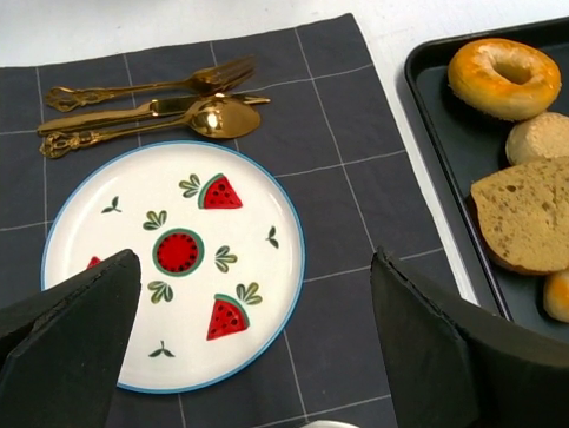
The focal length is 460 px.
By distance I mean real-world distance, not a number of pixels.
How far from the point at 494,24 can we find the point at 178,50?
331 millimetres

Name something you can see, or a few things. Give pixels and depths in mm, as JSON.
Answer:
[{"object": "bread", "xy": [503, 78], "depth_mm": 405}, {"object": "plate", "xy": [86, 217], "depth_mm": 382}]

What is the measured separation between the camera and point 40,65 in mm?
453

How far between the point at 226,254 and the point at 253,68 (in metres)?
0.19

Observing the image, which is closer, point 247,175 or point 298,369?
point 298,369

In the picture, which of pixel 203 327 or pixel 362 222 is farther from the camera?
pixel 362 222

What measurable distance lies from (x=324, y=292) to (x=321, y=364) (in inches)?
2.18

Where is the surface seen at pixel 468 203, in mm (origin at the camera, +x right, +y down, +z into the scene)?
(156, -9, 394)

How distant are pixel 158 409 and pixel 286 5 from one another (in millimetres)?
410

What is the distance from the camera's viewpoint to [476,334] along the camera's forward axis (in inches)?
3.32

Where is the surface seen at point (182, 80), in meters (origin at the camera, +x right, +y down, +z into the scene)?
(-0.098, -0.128, 0.439)

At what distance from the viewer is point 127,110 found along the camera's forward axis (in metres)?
0.43

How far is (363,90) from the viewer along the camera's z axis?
17.61 inches

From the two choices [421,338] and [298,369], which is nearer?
[421,338]

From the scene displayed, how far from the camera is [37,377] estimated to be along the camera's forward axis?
81 mm

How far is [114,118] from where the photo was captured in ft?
1.40

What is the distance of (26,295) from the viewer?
0.36m

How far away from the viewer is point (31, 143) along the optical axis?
41.9 cm
